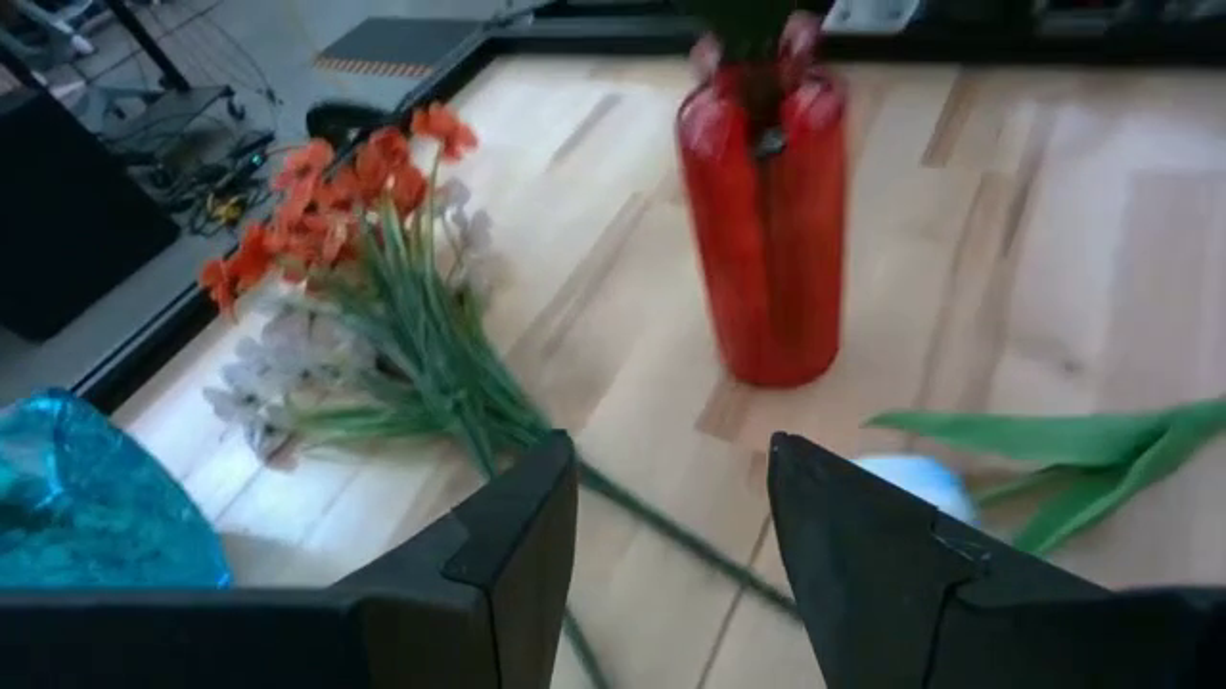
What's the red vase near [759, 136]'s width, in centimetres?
4.9 cm wide.

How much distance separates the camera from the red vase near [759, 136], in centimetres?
The depth is 18.1 cm.

